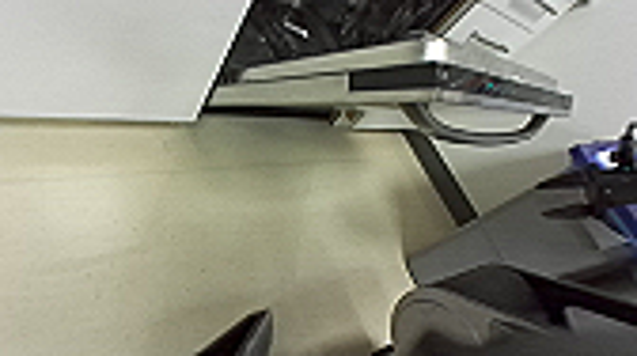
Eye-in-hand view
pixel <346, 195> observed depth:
131 cm
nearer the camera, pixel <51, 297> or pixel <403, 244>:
Pixel <51, 297>
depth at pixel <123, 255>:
86 cm
